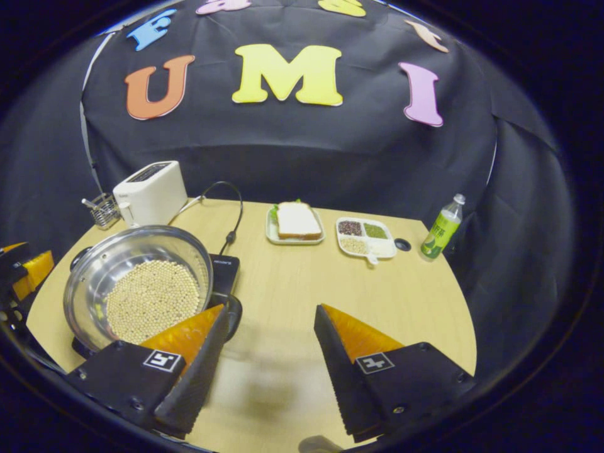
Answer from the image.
Depth of the spot at pixel column 243, row 357 from the viewer? Round it.
Answer: Its depth is about 25 cm.
Depth reading at the spot at pixel column 360, row 250? Round it.
Answer: Looks like 49 cm.
Verify: the spot at pixel column 209, row 143 has smaller depth from the camera than the spot at pixel column 352, row 304. (Y/N)
Answer: N
From this vantage point, how far off is the spot at pixel column 142, row 160? Round it.
Answer: I'd say 59 cm.
Any idea how far the spot at pixel column 286, row 139 is from the spot at pixel column 360, row 250? Round it.
Answer: About 46 cm.
Guess how far the spot at pixel column 286, row 139 is from the lens. Round it.
Answer: That's 63 cm.
Estimate depth: the spot at pixel column 247, row 309. Round it.
Answer: The spot at pixel column 247, row 309 sits about 34 cm away.
